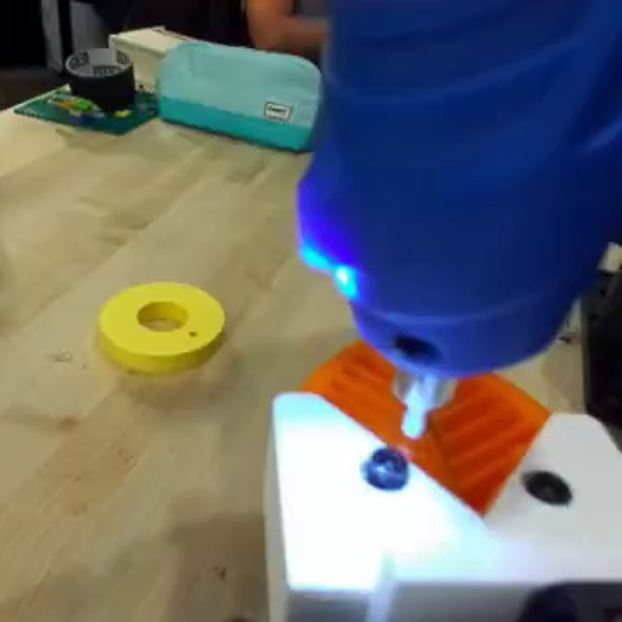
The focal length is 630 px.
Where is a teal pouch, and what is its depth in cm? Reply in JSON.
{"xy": [239, 92], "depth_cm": 76.9}
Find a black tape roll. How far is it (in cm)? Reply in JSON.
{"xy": [97, 68], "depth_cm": 81.4}
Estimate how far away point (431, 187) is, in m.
0.078
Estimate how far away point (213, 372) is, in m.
0.430
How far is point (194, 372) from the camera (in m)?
0.429
